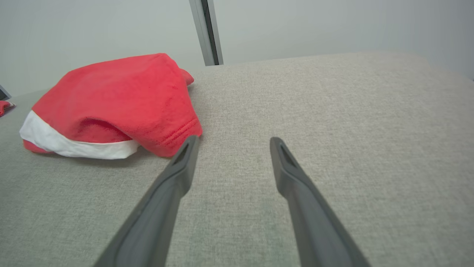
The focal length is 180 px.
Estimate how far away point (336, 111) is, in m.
0.21
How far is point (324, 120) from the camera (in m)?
0.20
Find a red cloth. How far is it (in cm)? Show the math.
Position in the image: (117, 101)
Opposite edges: (47, 124), (190, 100)
Apparent size = sqrt((190 - 47)**2 + (124 - 100)**2) = 145 px
Physical size ~ 15.0 cm
Distance from the camera = focal length * physical size / apparent size = 180 * 15.0 / 145 = 18.6 cm
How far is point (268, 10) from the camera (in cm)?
55.4
